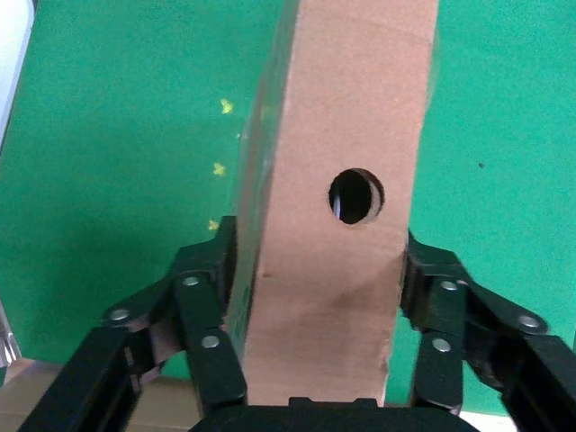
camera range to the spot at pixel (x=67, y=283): 0.339 m
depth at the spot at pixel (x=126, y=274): 0.343 m
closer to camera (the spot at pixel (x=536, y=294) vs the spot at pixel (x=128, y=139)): the spot at pixel (x=128, y=139)
